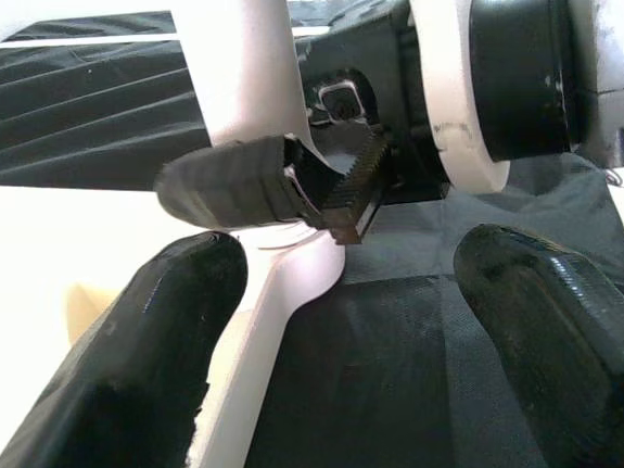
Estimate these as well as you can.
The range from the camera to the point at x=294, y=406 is 23.5 centimeters.
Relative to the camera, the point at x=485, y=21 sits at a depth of 9.5 centimeters.
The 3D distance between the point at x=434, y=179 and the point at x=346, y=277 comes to 18.5 centimeters.
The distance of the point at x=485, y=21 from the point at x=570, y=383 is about 7.6 centimeters.
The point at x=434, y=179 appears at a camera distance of 11.6 centimeters.
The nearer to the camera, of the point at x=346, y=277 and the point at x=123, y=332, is the point at x=123, y=332.
